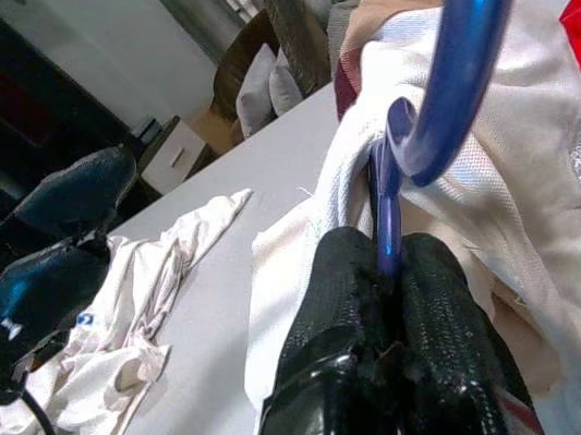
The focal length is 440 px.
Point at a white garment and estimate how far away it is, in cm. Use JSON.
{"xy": [110, 362], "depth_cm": 53.1}
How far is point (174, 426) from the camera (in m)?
0.45
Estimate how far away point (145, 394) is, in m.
0.53
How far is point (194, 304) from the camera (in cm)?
59.8
